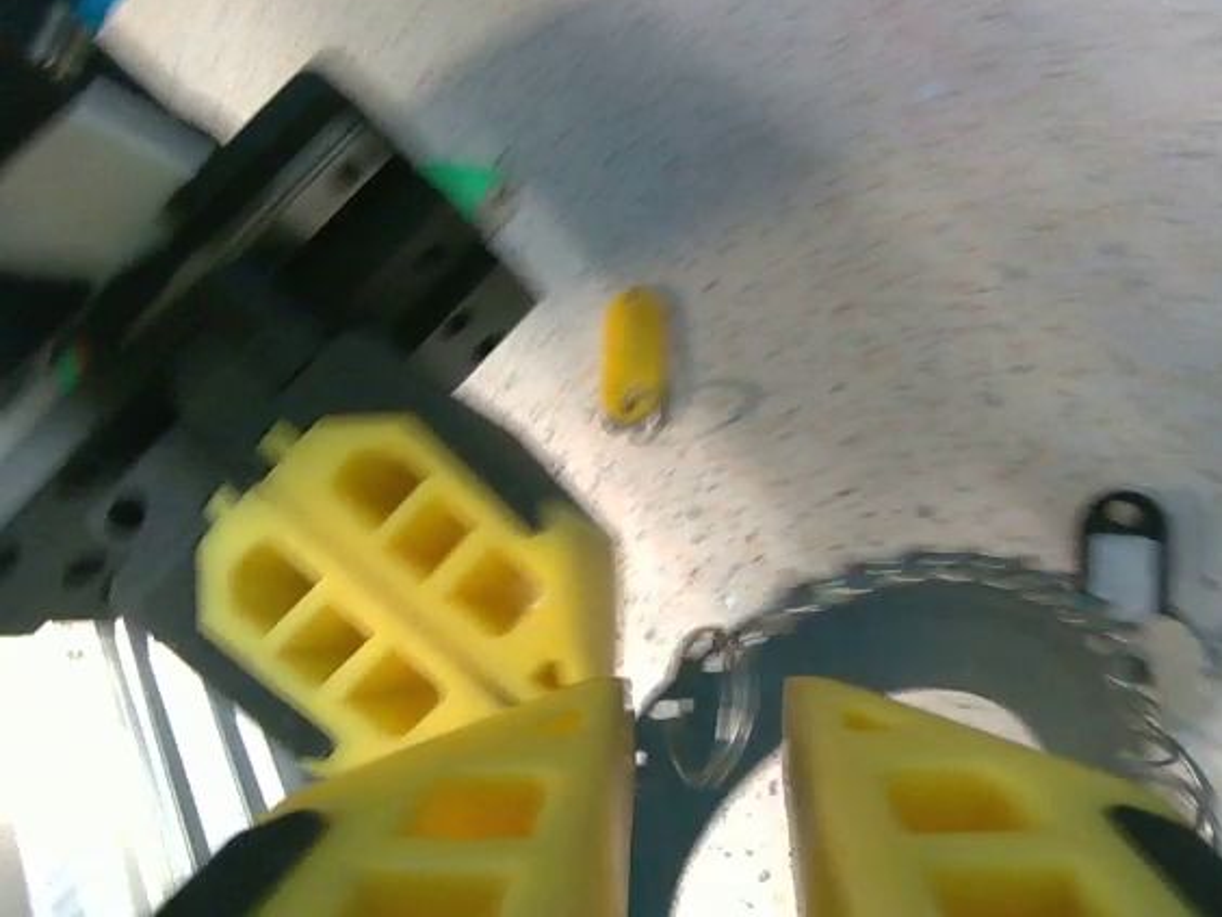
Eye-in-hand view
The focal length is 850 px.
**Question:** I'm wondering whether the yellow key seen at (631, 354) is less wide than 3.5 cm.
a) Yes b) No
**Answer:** a) Yes

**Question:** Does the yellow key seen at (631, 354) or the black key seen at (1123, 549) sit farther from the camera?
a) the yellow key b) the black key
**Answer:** a) the yellow key

